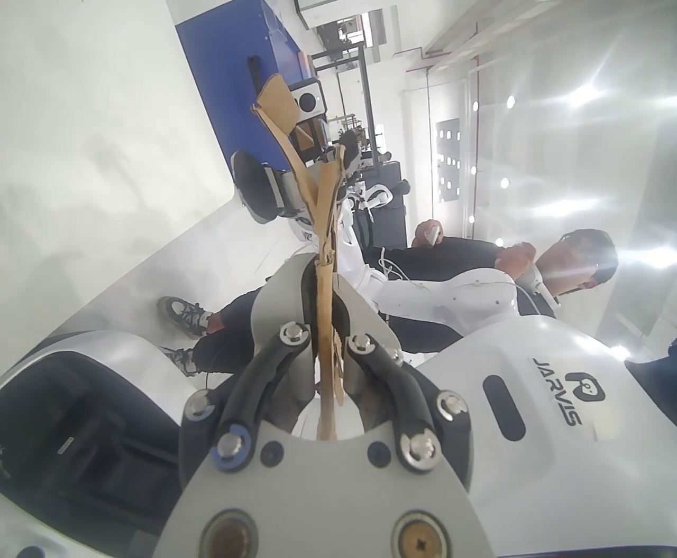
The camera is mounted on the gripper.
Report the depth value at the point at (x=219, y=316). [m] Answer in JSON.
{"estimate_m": 1.21}
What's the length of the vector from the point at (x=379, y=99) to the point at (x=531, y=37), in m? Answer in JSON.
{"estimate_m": 3.19}
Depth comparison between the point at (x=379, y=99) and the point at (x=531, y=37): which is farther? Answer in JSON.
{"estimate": "point at (x=379, y=99)"}
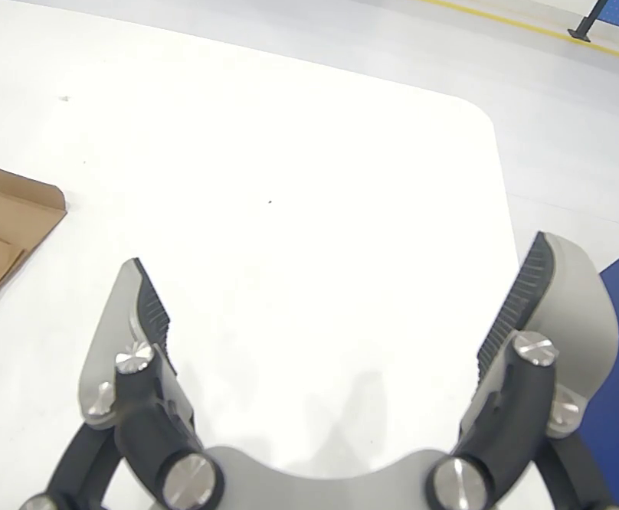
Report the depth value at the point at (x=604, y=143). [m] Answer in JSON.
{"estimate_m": 1.75}
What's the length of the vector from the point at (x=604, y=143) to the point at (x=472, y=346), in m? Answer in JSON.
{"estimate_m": 2.12}
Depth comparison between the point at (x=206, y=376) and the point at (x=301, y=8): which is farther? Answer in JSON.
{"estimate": "point at (x=301, y=8)"}
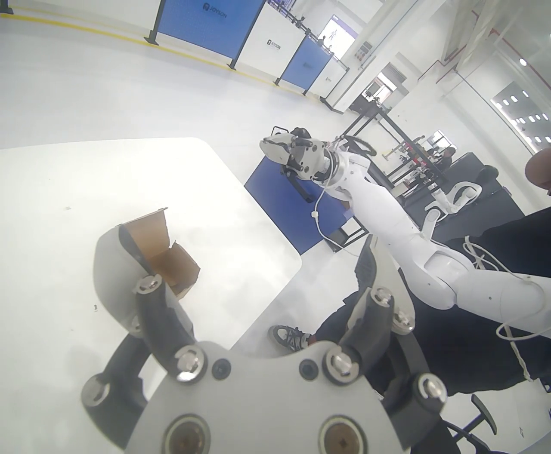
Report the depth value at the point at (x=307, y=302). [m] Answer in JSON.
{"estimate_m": 1.51}
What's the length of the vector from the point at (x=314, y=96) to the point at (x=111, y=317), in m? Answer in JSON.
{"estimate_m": 6.58}
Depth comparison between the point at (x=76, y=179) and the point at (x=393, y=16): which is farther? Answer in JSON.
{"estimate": "point at (x=393, y=16)"}
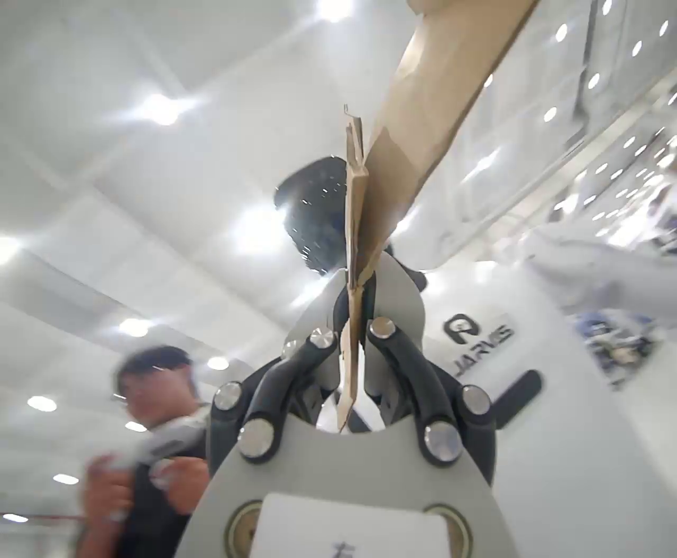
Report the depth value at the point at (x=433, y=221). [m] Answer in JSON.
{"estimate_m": 4.60}
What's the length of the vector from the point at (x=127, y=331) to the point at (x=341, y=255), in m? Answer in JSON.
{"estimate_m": 5.27}
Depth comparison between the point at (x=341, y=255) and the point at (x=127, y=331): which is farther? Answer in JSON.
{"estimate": "point at (x=127, y=331)"}
